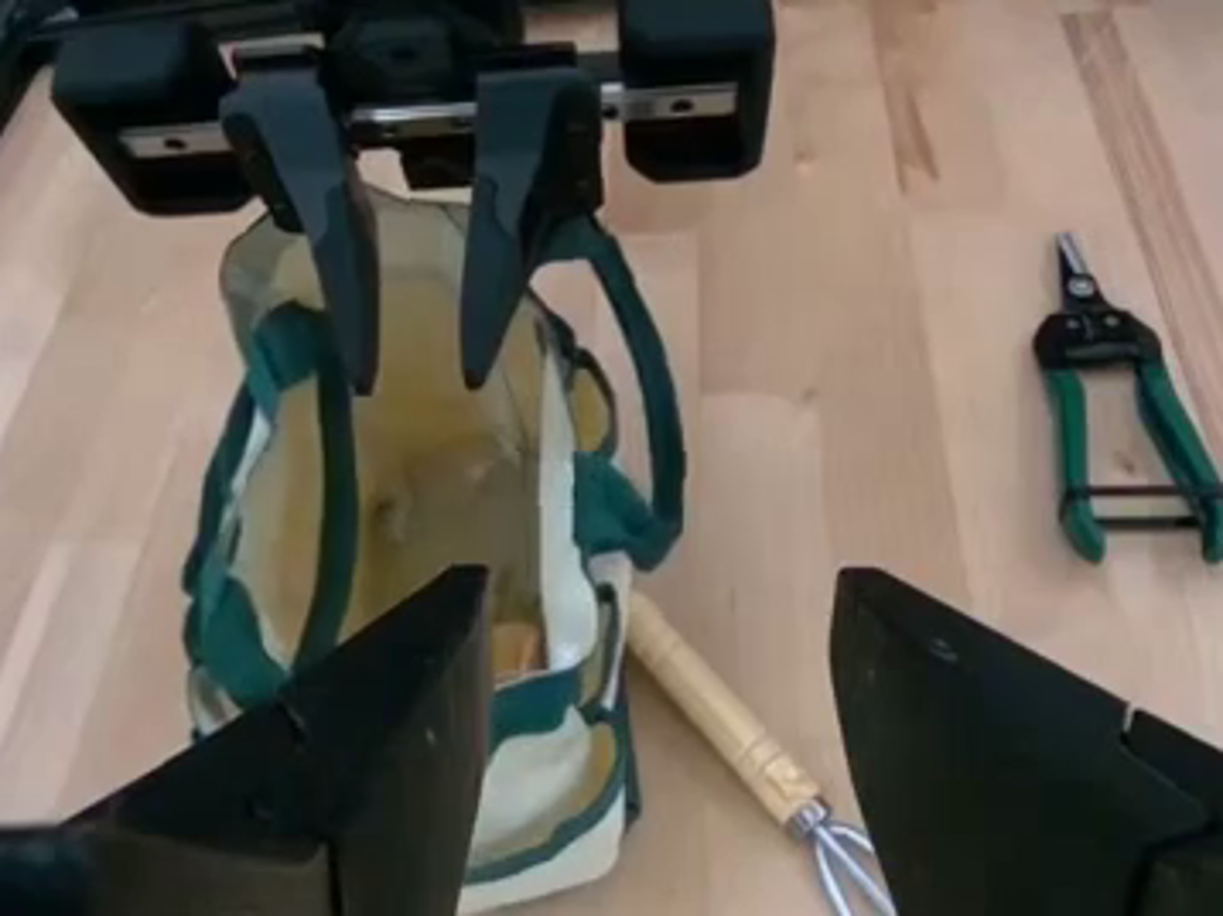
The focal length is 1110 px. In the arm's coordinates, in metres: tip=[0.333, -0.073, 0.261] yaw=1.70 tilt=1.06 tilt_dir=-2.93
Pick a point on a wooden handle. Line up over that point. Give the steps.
Wooden handle: at (732, 729)
Where the gripper would land: below the image
Error right in the image ≈ 0.012 m
Error up in the image ≈ 0.106 m
Image right, in the arm's axes = (cos(yaw), sin(yaw)) = (cos(1.70), sin(1.70)) = (-0.129, 0.992)
Image up, in the arm's axes = (-sin(yaw), cos(yaw)) = (-0.992, -0.129)
Move = error right × image right + error up × image up = 0.012 × (-0.129, 0.992) + 0.106 × (-0.992, -0.129) = (-0.107, -0.002) m
New position = tip + move = (0.333, -0.073) + (-0.107, -0.002) = (0.226, -0.075) m
Length of the move = √((-0.107)² + (-0.002)²) = 0.107 m
Lined up before moving (within 0.02 m)? 0.107 ≥ 0.02, so no
